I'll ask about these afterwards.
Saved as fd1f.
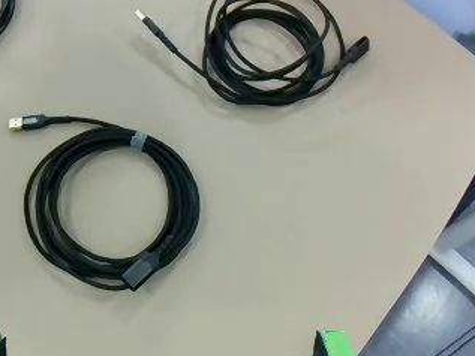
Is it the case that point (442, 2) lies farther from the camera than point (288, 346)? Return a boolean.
True
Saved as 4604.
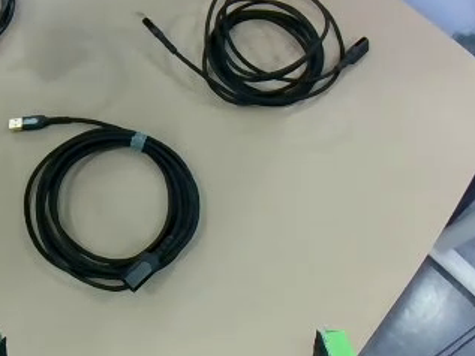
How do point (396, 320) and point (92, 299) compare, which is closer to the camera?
Point (92, 299)
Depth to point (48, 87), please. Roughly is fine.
50 cm
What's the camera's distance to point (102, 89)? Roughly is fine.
50 cm
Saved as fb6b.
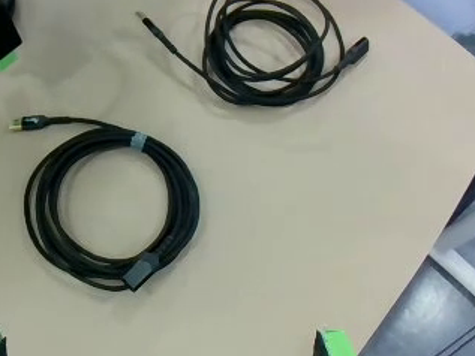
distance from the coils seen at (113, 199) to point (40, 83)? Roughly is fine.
14 cm
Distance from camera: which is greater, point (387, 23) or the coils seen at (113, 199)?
Point (387, 23)
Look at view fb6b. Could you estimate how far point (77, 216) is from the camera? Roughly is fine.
46 cm
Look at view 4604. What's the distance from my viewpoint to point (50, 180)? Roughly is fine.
45 cm
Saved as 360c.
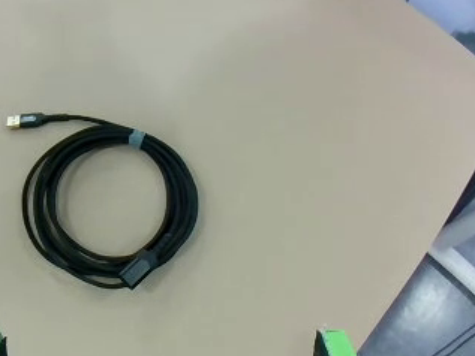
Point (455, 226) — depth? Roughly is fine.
122 cm
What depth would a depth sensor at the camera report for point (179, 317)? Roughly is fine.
44 cm
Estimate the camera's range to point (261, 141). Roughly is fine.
50 cm
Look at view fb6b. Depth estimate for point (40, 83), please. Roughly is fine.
50 cm
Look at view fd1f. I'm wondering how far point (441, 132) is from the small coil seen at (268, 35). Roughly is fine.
20 cm
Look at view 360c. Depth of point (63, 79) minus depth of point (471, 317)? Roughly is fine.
-88 cm
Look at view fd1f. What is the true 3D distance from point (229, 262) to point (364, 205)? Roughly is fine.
14 cm
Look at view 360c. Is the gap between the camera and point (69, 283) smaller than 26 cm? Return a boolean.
False
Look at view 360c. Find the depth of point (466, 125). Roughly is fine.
55 cm
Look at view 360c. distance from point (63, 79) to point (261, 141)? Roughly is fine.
20 cm
